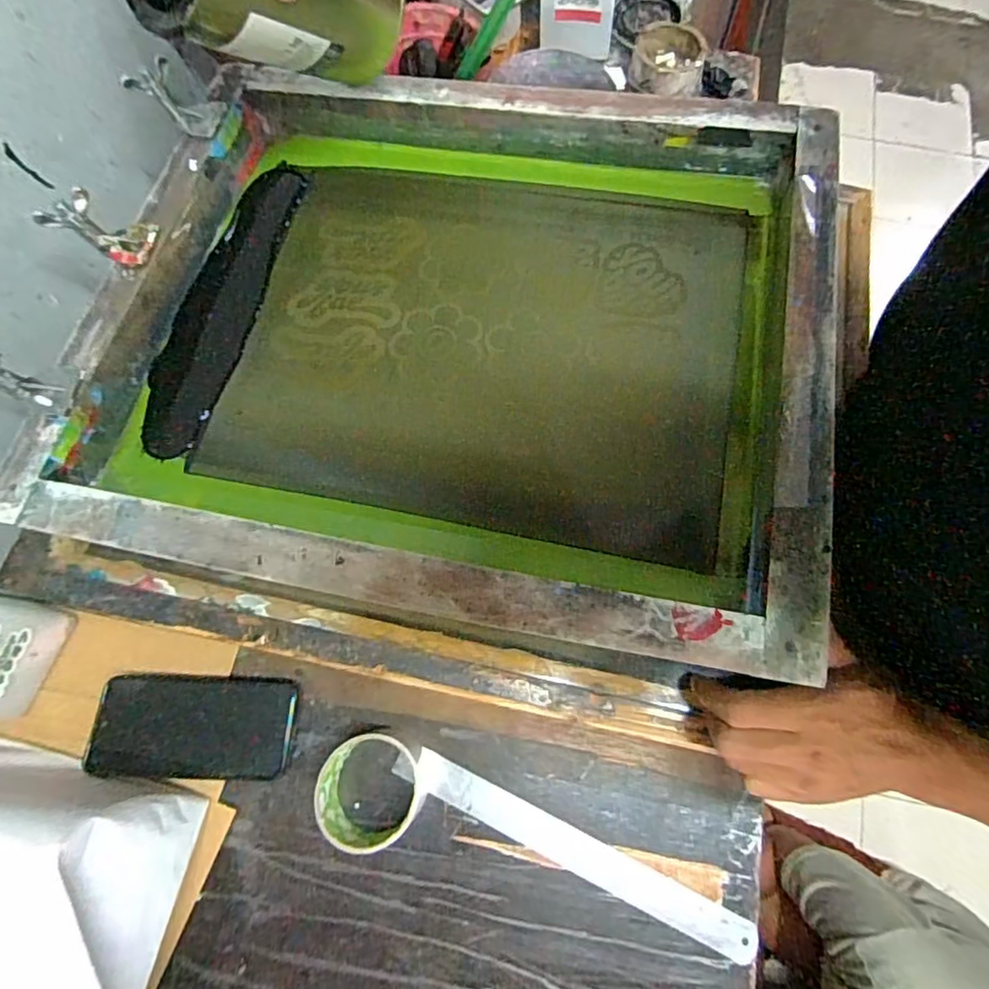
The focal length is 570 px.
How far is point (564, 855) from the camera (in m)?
0.480
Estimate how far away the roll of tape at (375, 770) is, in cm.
47.0
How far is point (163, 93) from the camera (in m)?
0.442
